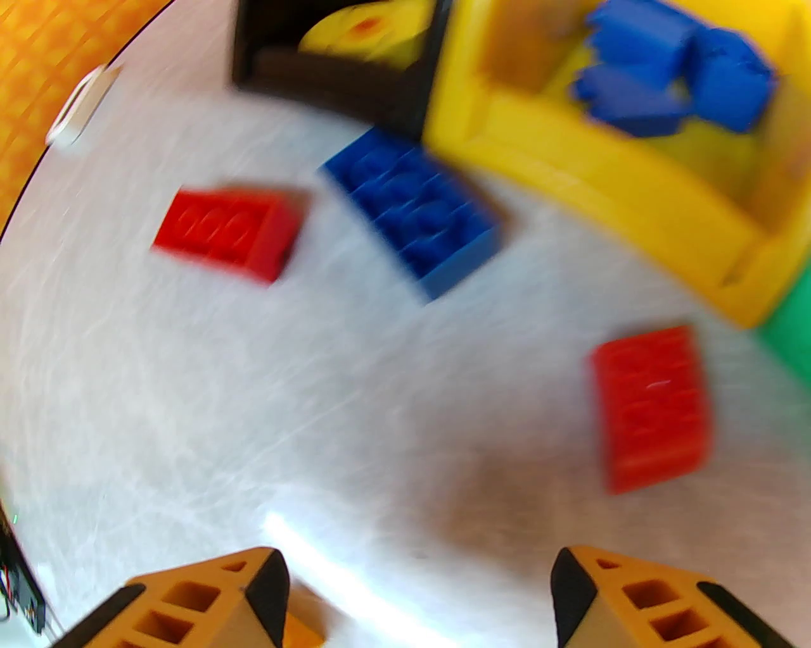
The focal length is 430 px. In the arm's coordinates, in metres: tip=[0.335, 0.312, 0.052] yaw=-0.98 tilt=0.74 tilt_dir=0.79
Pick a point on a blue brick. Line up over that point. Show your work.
Blue brick: pixel (426, 217)
Spot straight below the gripper: (440, 525)
Gap right in the picture ≈ 0.001 m
Gap up in the picture ≈ 0.099 m
Picture right, in the arm's axes = (cos(yaw), sin(yaw)) = (cos(-0.98), sin(-0.98)) = (0.557, -0.830)
Picture up, in the arm's axes = (-sin(yaw), cos(yaw)) = (0.830, 0.557)
Move = gap right × picture right + gap up × picture up = 0.001 × (0.557, -0.830) + 0.099 × (0.830, 0.557) = (0.083, 0.054) m
New position = tip + move = (0.335, 0.312) + (0.083, 0.054) = (0.418, 0.366) m
Distance to move = √(0.083² + 0.054²) = 0.099 m
Lined up before moving (within 0.02 m)? 0.099 ≥ 0.02, so no
